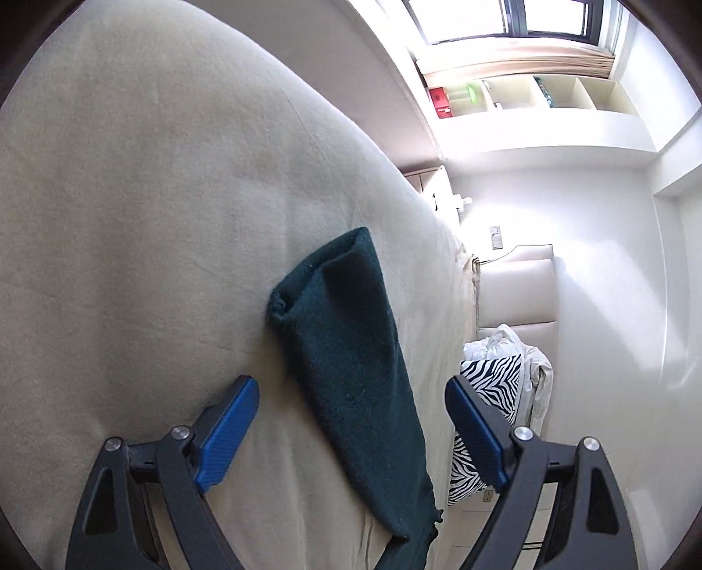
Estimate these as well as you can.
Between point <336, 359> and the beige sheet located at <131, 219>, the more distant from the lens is point <336, 359>.
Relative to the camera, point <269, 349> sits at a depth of 11.6 centimetres.
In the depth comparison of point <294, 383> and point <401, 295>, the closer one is point <294, 383>.
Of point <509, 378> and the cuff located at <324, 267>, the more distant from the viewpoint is point <509, 378>.
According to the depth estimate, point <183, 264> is 8.0 centimetres from the camera.
